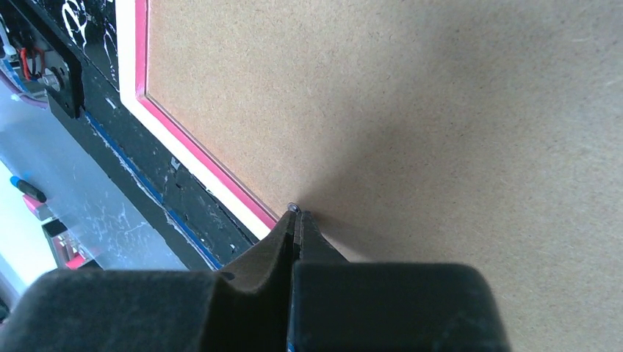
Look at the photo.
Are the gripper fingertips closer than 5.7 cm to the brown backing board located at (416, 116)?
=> no
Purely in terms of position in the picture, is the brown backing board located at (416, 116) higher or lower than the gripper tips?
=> higher
